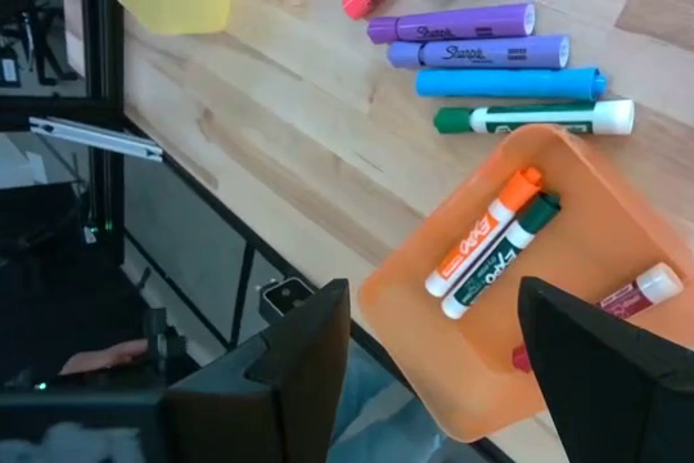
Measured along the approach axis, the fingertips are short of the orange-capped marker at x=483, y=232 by 16.5 centimeters.
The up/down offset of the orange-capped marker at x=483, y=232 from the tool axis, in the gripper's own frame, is 4.4 centimeters down.
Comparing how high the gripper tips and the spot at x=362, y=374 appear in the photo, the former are higher.
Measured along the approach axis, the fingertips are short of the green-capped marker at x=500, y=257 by 15.6 centimeters.
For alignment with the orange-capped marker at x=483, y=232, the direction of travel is right.
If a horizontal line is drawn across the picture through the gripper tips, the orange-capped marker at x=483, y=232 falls above it.
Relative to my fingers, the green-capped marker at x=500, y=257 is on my right.
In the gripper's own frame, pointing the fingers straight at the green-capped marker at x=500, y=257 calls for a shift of 5.4 centimeters right and 5.9 centimeters down.
